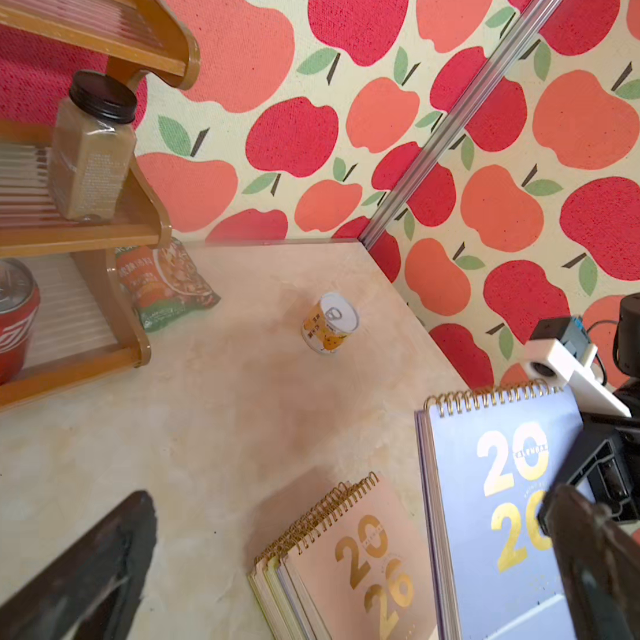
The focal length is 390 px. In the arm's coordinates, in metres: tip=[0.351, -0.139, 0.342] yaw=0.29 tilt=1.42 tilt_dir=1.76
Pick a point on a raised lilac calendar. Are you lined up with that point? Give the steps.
Raised lilac calendar: at (495, 506)
Spot straight below the gripper: below the picture
Error right in the picture ≈ 0.168 m
Error up in the picture ≈ 0.074 m
Picture right, in the arm's axes = (cos(yaw), sin(yaw)) = (cos(0.29), sin(0.29)) = (0.958, 0.286)
Picture up, in the arm's axes = (-sin(yaw), cos(yaw)) = (-0.286, 0.958)
Move = error right × picture right + error up × picture up = 0.168 × (0.958, 0.286) + 0.074 × (-0.286, 0.958) = (0.140, 0.119) m
Goal = tip + move = (0.351, -0.139) + (0.140, 0.119) = (0.491, -0.020) m
Distance to move = √(0.140² + 0.119²) = 0.184 m
Lined up (within 0.02 m)? 0.184 ≥ 0.02, so no
